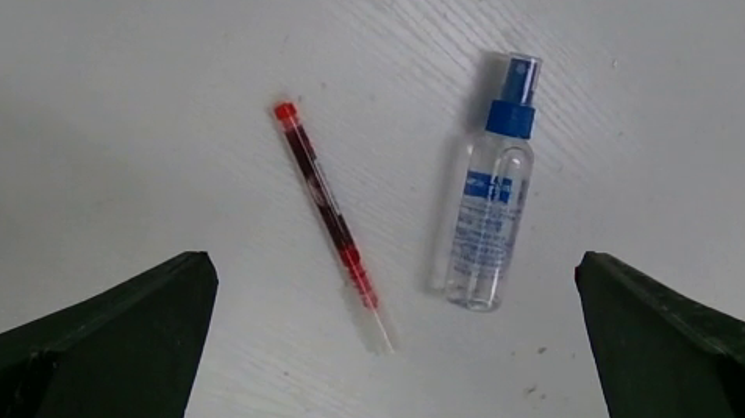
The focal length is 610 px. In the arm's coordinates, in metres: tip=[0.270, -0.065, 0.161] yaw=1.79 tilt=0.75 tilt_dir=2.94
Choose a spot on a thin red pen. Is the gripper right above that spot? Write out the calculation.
Thin red pen: at (375, 322)
Spot straight below the gripper: (292, 167)
Offset right in the image: about 0.040 m
Offset up in the image: about -0.086 m
Image right, in the arm's axes = (cos(yaw), sin(yaw)) = (cos(1.79), sin(1.79)) = (-0.217, 0.976)
Image up, in the arm's axes = (-sin(yaw), cos(yaw)) = (-0.976, -0.217)
Move = offset right * image right + offset up * image up = 0.040 * (-0.217, 0.976) + (-0.086) * (-0.976, -0.217) = (0.075, 0.058) m
Goal = tip + move = (0.270, -0.065) + (0.075, 0.058) = (0.345, -0.007) m
Distance to move = sqrt(0.075^2 + 0.058^2) = 0.095 m
Lined up (within 0.02 m)? 0.095 >= 0.02, so no
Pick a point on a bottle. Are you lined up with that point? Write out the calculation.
Bottle: at (497, 181)
Spot straight below the gripper: (292, 167)
Offset right in the image: about 0.096 m
Offset up in the image: about -0.009 m
Image right, in the arm's axes = (cos(yaw), sin(yaw)) = (cos(1.79), sin(1.79)) = (-0.217, 0.976)
Image up, in the arm's axes = (-sin(yaw), cos(yaw)) = (-0.976, -0.217)
Move = offset right * image right + offset up * image up = 0.096 * (-0.217, 0.976) + (-0.009) * (-0.976, -0.217) = (-0.012, 0.096) m
Goal = tip + move = (0.270, -0.065) + (-0.012, 0.096) = (0.258, 0.031) m
Distance to move = sqrt((-0.012)^2 + 0.096^2) = 0.097 m
Lined up (within 0.02 m)? 0.097 >= 0.02, so no
